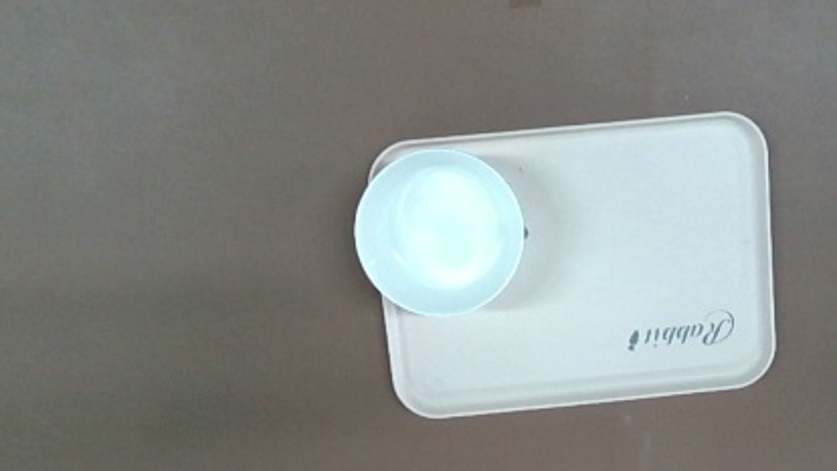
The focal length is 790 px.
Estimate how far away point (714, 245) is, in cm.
61.6
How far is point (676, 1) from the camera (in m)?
0.585
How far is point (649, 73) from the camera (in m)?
0.594
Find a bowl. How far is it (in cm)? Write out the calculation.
Pixel: (439, 215)
Edge pixels: (357, 225), (522, 240)
Apparent size = sqrt((522 - 357)^2 + (240 - 225)^2) = 166 px
True size ≈ 11.9 cm
Depth = focal length * true size / apparent size = 790 * 11.9 / 166 = 56.6 cm
